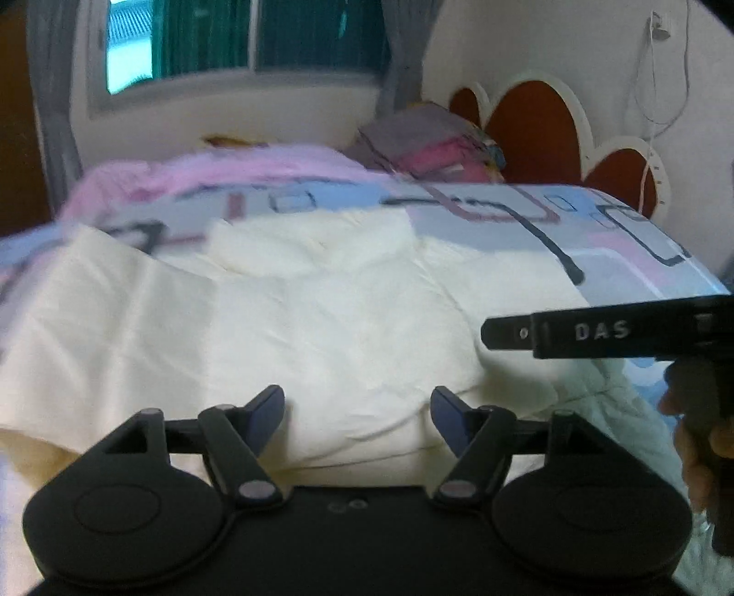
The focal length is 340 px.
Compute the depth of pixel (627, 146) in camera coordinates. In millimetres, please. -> Maybe 850 mm.
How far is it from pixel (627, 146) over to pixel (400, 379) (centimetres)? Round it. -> Best guess: 132 cm.
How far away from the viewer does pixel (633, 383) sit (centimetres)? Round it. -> Estimated at 24 cm.
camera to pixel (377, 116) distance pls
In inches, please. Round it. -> Around 68 in.
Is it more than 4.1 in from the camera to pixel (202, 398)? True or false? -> true
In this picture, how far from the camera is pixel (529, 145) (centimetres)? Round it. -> About 129 cm from the camera.
